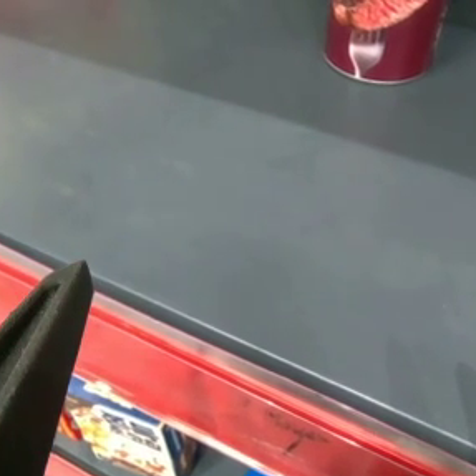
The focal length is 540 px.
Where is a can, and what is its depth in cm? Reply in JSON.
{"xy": [383, 32], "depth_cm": 32.0}
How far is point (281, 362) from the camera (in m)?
0.236
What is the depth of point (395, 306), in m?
0.256
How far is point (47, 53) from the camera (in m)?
0.366
